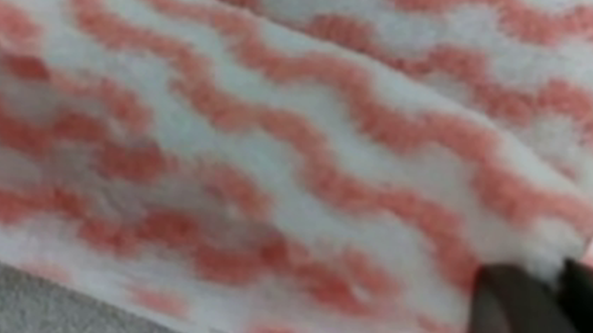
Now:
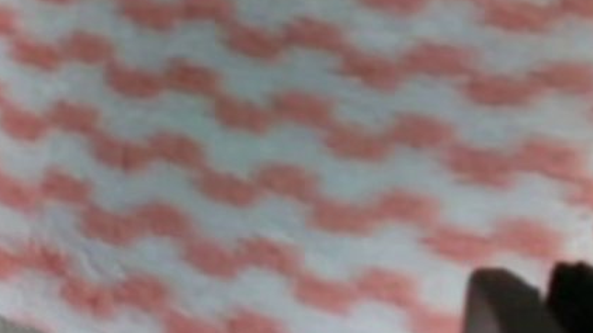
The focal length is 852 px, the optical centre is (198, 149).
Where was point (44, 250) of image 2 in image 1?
[58, 192]
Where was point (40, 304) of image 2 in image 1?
[56, 246]
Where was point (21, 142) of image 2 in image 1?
[29, 83]
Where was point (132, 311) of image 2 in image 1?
[158, 247]
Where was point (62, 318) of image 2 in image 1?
[81, 260]
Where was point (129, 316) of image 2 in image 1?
[156, 253]
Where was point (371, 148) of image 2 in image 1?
[400, 69]
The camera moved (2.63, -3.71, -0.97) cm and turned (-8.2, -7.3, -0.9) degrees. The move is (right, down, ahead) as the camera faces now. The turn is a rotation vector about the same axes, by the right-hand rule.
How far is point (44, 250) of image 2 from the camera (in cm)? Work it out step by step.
Match in image 1: (58, 192)
Lens distortion: small
Without the rotation = (58, 192) rotated by (8.2, 7.3, 0.9) degrees = (168, 69)
Parallax in y = 69 − 250 = -181 px
Pixels from centre = 69 − 149 = -80 px
Depth = (focal length × move down − pixels from centre × move ahead) / parallax = (852 × (-3.71) − (-80) × (-0.97)) / (-181) = (-3160.92 − 77.6) / (-181) = -3238.52 / (-181) = 17.9 cm
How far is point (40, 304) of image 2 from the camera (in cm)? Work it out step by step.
Match in image 1: (56, 246)
Lens distortion: small
Without the rotation = (56, 246) rotated by (8.2, 7.3, 0.9) degrees = (166, 122)
Parallax in y = 122 − 304 = -182 px
Pixels from centre = 122 − 149 = -27 px
Depth = (focal length × move down − pixels from centre × move ahead) / parallax = (852 × (-3.71) − (-27) × (-0.97)) / (-182) = (-3160.92 − 26.19) / (-182) = -3187.11 / (-182) = 17.5 cm
